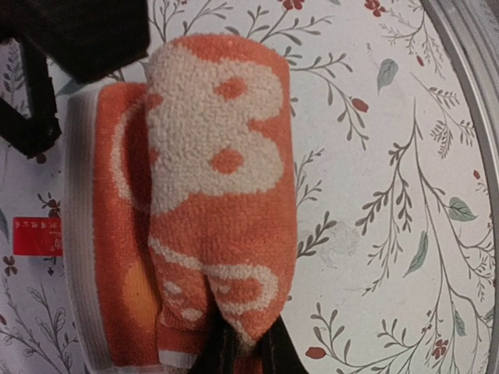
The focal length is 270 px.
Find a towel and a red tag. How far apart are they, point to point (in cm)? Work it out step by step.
Towel: at (222, 230), depth ~ 7.0 cm
Red tag: at (37, 235), depth ~ 7.9 cm
Gap in the image plane ~ 7.5 cm
Depth gap = 7.9 - 7.0 = 0.9 cm
Total distance = sqrt(gap in the image plane**2 + depth gap**2) = sqrt(7.5**2 + 0.9**2) = 7.6 cm
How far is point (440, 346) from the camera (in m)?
0.121
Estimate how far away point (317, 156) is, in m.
0.125
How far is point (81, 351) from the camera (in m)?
0.101
